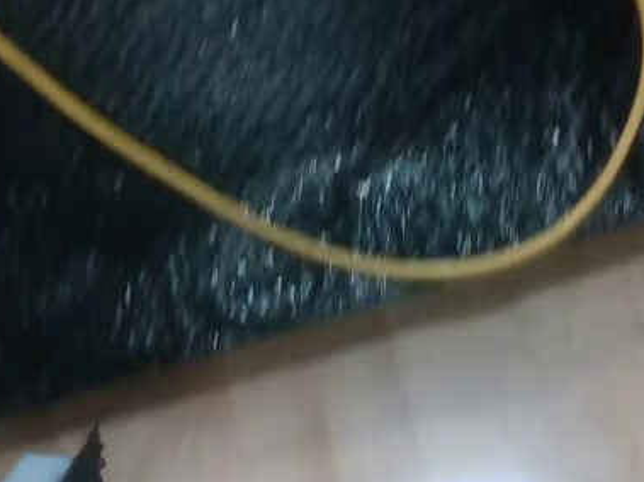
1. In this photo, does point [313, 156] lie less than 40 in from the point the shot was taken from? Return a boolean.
true
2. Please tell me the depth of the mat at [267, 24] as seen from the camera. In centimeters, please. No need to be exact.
approximately 52 cm
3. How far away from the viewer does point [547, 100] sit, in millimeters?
approximately 493 mm
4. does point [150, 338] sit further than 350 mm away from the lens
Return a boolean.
true
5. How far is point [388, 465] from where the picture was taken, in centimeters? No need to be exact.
approximately 51 cm
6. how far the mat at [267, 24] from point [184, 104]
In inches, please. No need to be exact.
approximately 2 in
